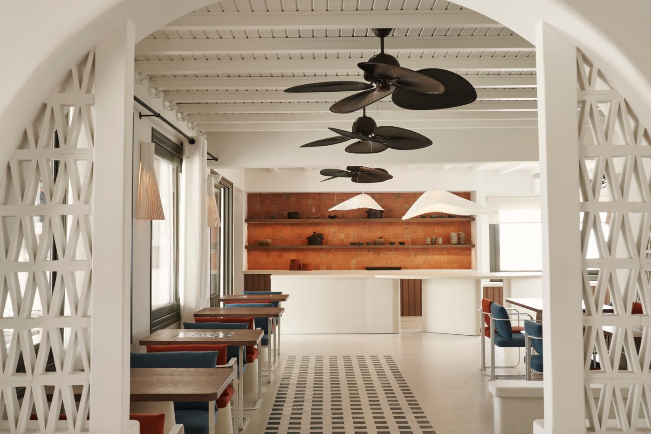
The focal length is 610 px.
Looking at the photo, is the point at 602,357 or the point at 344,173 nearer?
the point at 602,357

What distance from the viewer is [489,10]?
242 cm

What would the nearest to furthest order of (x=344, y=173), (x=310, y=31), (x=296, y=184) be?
(x=310, y=31)
(x=344, y=173)
(x=296, y=184)

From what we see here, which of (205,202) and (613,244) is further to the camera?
(205,202)

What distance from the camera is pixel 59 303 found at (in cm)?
227

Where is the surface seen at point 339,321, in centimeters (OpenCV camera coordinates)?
(23, 170, 995)

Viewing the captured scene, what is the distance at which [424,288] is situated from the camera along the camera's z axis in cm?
1024

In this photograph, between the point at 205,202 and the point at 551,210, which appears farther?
the point at 205,202

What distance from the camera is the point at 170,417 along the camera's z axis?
10.4ft

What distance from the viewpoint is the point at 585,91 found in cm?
231

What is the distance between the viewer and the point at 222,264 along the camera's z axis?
9.43m

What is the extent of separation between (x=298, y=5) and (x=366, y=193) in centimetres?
807

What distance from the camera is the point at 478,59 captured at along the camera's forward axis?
5.02 meters

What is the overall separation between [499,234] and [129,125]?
10410 millimetres

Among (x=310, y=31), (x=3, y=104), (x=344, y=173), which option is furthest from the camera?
(x=344, y=173)

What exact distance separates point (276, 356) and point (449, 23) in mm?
4884

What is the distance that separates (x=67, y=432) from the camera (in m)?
2.23

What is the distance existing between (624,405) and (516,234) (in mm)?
9827

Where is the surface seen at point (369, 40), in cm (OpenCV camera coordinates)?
(33, -132, 451)

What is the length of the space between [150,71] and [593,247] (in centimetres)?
982

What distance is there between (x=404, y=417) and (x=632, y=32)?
397 centimetres

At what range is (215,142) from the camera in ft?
26.1

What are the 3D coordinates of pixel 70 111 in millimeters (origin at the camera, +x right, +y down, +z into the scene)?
(-1826, -757, 4332)
